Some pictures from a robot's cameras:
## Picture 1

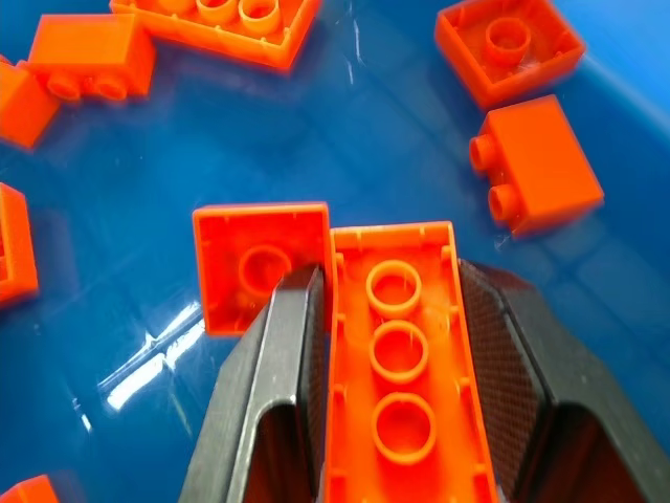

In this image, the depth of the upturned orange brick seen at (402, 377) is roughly 85 mm.
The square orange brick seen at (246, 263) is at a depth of 105 mm.
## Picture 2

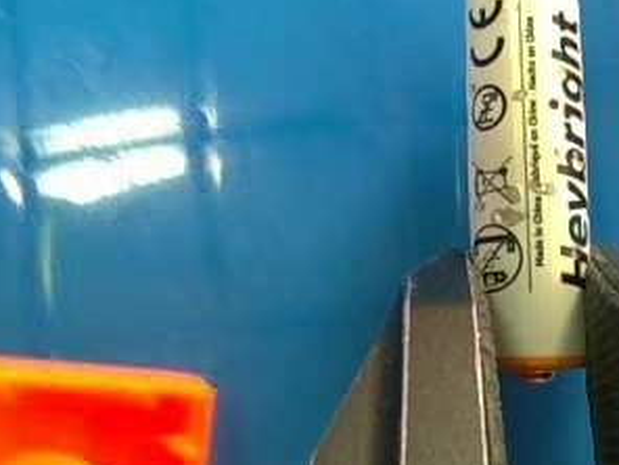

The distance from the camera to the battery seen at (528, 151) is 94 mm.
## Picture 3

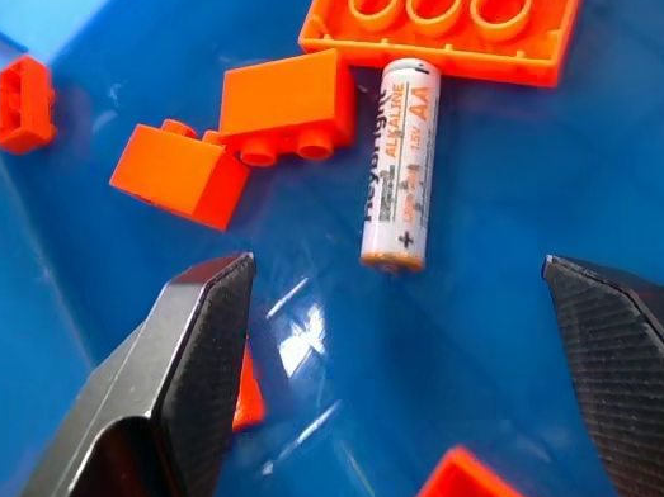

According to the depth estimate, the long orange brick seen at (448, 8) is 132 mm from the camera.
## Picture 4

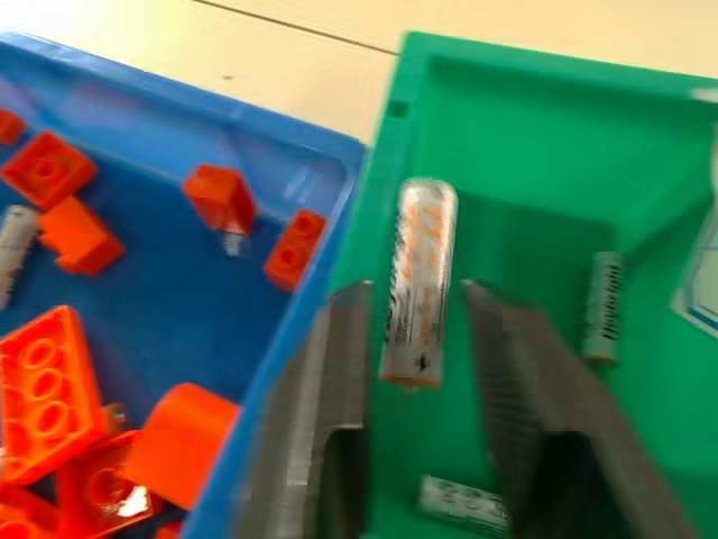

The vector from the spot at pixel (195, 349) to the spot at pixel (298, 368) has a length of 134 mm.
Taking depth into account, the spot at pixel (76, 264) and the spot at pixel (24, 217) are 44 mm apart.
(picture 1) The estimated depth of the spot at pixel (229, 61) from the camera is 145 mm.
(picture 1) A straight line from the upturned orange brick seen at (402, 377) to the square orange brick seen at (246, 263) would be 47 mm long.
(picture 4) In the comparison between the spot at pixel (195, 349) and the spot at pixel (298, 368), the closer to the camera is the spot at pixel (298, 368).
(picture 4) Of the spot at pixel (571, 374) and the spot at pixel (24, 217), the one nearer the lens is the spot at pixel (571, 374).
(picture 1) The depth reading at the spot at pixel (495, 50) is 121 mm.
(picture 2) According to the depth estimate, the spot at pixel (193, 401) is 99 mm from the camera.
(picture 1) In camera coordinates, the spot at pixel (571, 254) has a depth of 113 mm.
